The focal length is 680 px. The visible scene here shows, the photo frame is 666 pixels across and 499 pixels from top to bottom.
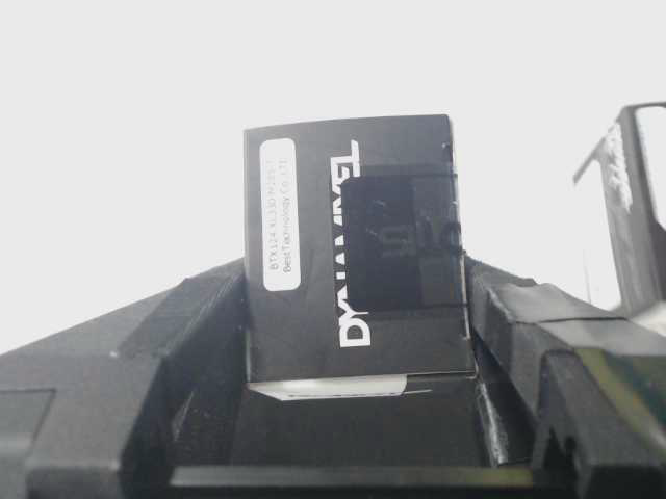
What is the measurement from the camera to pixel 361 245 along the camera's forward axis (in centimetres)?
13.9

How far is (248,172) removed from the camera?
0.146 meters

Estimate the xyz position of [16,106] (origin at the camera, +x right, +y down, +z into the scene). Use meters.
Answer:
(-0.119, -0.058, 0.257)

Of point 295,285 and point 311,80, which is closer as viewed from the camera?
point 295,285

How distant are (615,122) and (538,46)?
70 millimetres

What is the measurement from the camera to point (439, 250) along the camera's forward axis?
138 millimetres

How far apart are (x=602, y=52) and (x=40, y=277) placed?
21.5 centimetres

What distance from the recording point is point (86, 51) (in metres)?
0.259

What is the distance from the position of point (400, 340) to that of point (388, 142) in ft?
0.139

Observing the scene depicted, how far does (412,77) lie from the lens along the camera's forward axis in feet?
0.800

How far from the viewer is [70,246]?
243 mm

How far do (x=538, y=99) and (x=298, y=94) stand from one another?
0.085m

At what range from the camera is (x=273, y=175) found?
145 mm

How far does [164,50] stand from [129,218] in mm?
67

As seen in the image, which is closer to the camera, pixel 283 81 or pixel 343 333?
pixel 343 333

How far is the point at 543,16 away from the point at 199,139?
133 mm

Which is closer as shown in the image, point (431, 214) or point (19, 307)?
point (431, 214)

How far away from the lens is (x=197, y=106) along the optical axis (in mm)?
250

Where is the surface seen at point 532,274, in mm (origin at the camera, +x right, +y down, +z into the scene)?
(67, 5, 223)

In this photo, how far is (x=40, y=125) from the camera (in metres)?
0.254

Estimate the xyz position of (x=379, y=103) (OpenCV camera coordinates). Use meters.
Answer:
(0.018, -0.056, 0.243)
